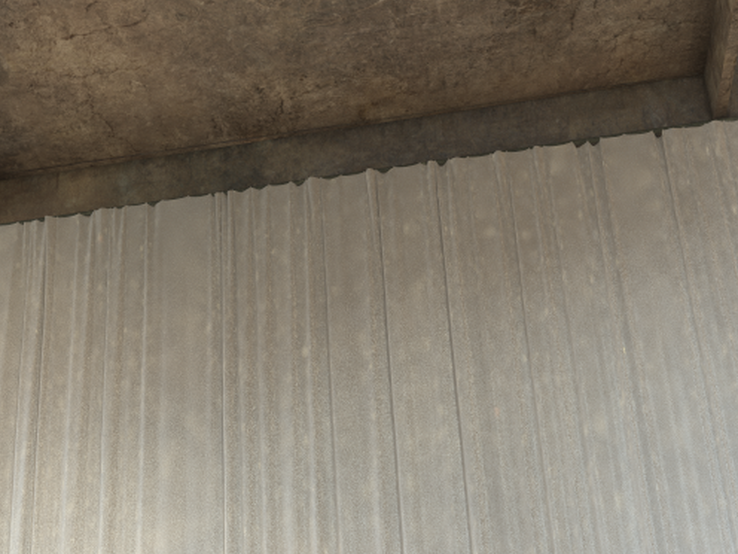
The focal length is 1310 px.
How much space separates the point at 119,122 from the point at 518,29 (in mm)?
3900

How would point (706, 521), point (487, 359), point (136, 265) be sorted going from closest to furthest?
1. point (706, 521)
2. point (487, 359)
3. point (136, 265)

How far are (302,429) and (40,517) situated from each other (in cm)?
250

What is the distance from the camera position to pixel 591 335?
1173 cm

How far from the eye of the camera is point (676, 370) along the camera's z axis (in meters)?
11.4

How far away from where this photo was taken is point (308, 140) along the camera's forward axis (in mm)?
13475

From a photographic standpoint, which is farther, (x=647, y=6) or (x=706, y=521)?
(x=647, y=6)

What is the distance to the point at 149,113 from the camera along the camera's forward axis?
1308 cm

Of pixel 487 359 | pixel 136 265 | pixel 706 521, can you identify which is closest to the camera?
pixel 706 521

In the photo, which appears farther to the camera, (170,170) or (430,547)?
(170,170)

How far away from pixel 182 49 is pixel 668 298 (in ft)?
16.1

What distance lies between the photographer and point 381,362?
11881mm

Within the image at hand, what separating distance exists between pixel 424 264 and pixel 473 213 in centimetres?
67

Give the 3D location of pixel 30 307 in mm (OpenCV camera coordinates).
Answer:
(-3292, 280, 12662)

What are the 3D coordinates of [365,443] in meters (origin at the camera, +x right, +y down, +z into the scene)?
(-0.03, 1.45, 11.47)

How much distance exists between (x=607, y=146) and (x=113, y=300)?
485cm

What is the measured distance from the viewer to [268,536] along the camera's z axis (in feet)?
36.3

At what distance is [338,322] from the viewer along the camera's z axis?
12.1 meters

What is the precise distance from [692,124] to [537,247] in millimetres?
1903

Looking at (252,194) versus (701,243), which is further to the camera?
(252,194)

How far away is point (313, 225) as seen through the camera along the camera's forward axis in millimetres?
12722

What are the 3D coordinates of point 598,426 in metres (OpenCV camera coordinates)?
(1.95, 1.27, 11.25)

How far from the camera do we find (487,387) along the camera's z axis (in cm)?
1158
